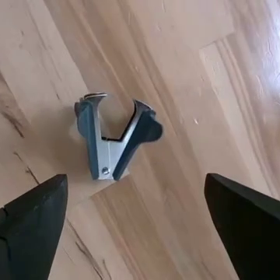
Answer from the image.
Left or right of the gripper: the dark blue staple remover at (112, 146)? left
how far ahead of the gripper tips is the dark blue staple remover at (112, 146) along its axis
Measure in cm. 5.1 cm
